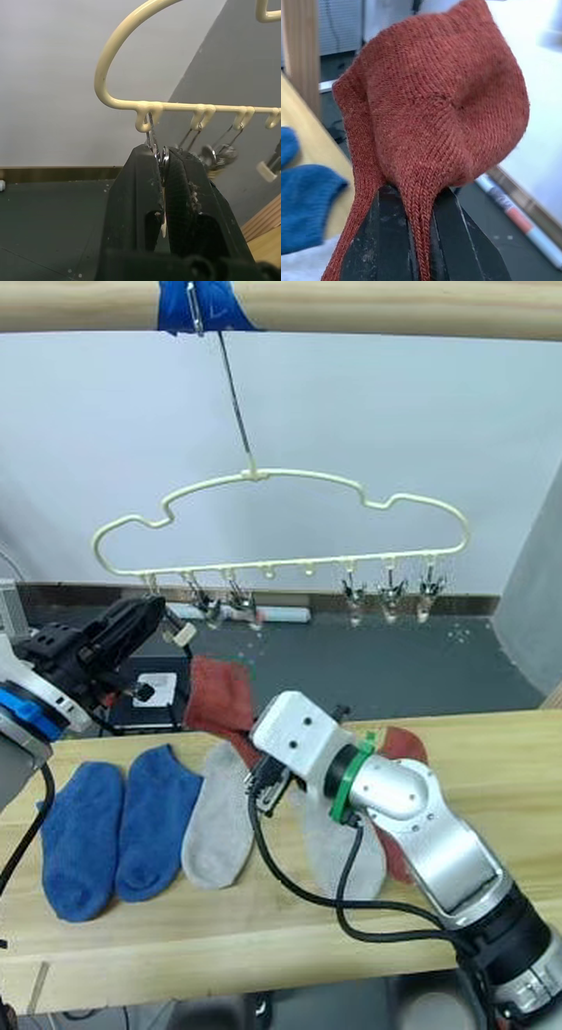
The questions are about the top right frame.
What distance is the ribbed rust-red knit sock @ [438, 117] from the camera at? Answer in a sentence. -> The ribbed rust-red knit sock @ [438, 117] lies at roughly 9.0 centimetres from the camera.
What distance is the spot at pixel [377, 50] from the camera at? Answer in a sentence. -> The spot at pixel [377, 50] lies at roughly 9.9 centimetres from the camera.
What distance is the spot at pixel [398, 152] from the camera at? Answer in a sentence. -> The spot at pixel [398, 152] lies at roughly 8.7 centimetres from the camera.
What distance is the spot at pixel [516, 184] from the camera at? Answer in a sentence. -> The spot at pixel [516, 184] lies at roughly 114.1 centimetres from the camera.
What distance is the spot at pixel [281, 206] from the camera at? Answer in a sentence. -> The spot at pixel [281, 206] lies at roughly 26.5 centimetres from the camera.
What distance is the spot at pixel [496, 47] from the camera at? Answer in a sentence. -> The spot at pixel [496, 47] lies at roughly 10.7 centimetres from the camera.
